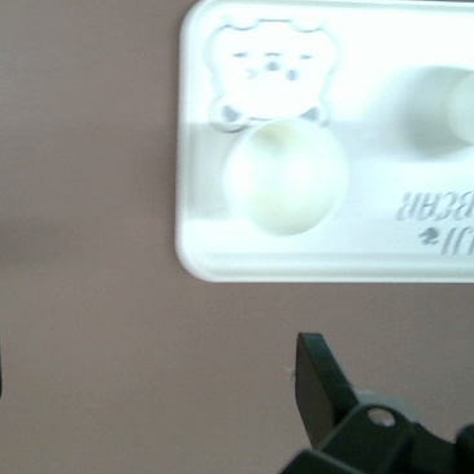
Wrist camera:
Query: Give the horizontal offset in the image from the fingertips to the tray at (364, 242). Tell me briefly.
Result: That's 16.1 cm to the right.
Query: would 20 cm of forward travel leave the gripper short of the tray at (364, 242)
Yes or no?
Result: Yes.
